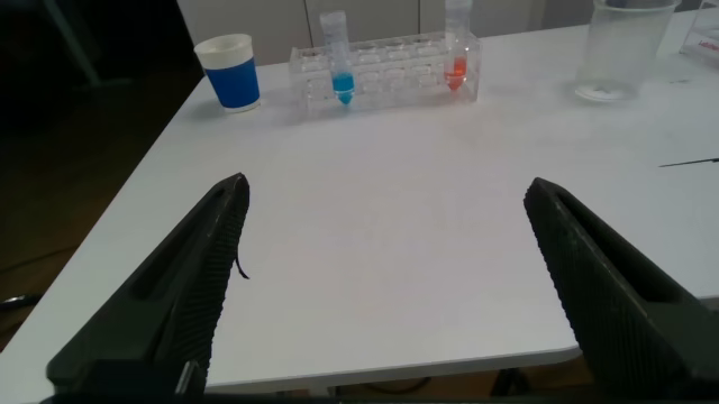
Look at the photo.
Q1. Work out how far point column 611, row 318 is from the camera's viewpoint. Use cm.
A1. Approx. 7.8 cm.

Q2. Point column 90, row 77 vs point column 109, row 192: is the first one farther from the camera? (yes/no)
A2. Yes.

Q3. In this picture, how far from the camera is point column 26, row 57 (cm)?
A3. Approx. 246.5 cm.

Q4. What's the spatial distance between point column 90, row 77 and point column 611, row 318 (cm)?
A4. Approx. 374.8 cm.

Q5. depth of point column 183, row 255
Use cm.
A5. Approx. 8.6 cm.

